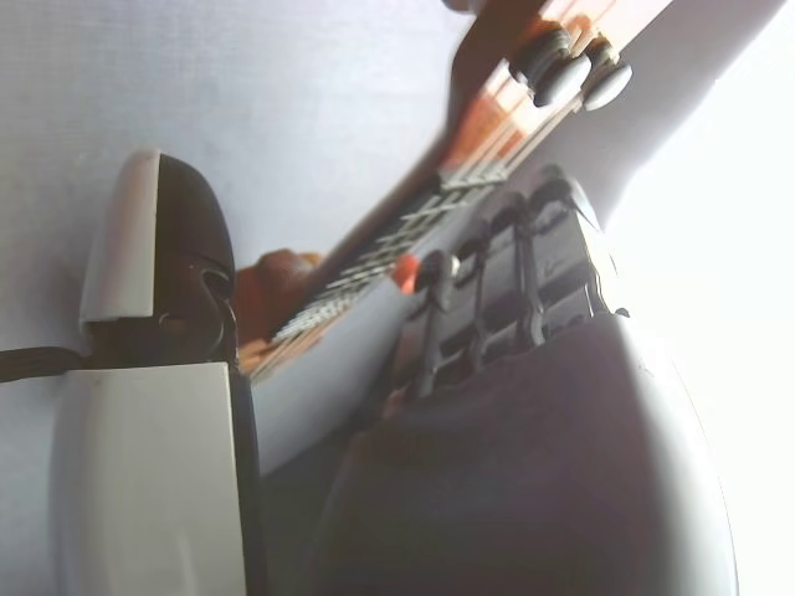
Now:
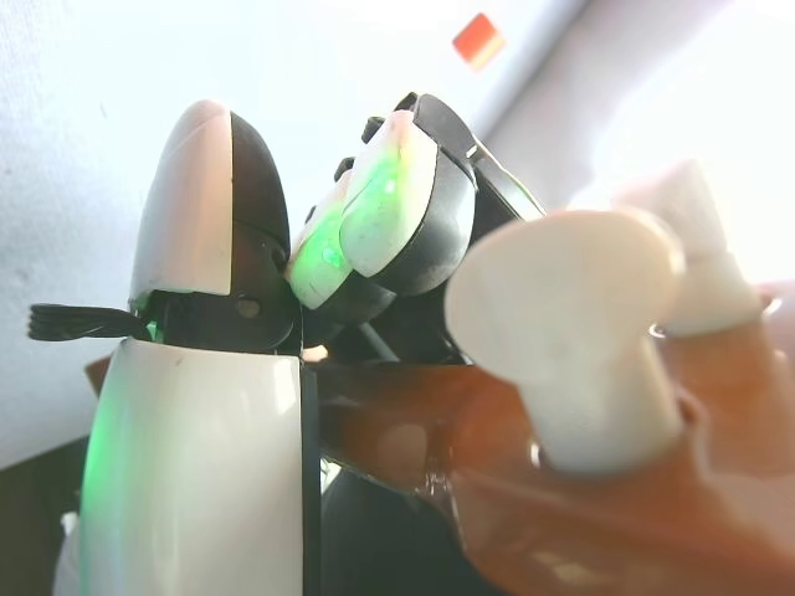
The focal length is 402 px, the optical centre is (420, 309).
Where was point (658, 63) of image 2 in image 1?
[650, 131]
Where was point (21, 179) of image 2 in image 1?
out of view
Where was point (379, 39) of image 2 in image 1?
[370, 151]
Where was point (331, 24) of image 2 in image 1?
[320, 146]
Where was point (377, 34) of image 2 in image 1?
[367, 147]
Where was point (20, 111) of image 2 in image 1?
out of view
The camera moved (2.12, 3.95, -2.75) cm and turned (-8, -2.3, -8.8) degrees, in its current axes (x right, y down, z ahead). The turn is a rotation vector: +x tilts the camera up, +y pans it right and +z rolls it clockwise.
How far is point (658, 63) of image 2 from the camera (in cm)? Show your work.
Match in image 1: (650, 131)
Lens distortion: small
With the camera's turn undone = (650, 131) rotated by (8, 2.3, 8.8) degrees = (721, 97)
Shift in x = 721 − 658 = 63 px
Pixels from centre = 721 − 420 = 301 px
Depth = (focal length × move right − pixels from centre × move ahead) ÷ shift = (402 × 2.12 − 301 × (-2.75)) ÷ 63 = (852.24 − (-827.75)) ÷ 63 = 1679.99 ÷ 63 = 26.7 cm
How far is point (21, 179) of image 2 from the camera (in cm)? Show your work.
Match in image 1: out of view, so can't triangulate
Estimated depth ≈ 19.9 cm
